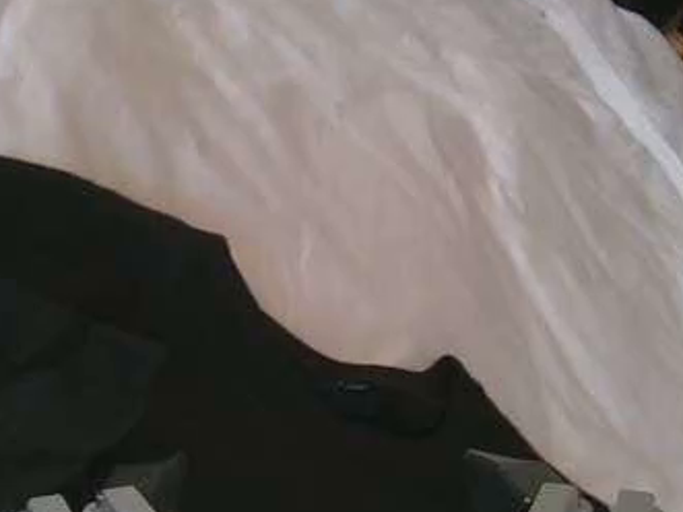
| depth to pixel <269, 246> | 41.4 cm |
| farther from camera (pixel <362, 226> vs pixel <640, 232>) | pixel <640, 232> |
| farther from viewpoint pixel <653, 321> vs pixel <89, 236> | pixel <653, 321> |
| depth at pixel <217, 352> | 33.2 cm |
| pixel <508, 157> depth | 73.2 cm |
